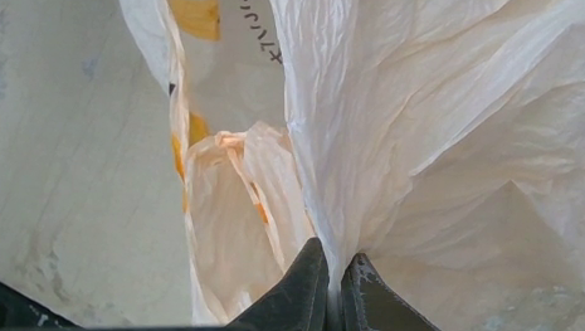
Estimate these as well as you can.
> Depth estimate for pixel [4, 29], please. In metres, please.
About 0.477 m.
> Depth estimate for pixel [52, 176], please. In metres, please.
About 0.429 m.
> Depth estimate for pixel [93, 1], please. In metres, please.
About 0.424 m.
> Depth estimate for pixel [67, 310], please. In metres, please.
About 0.407 m.
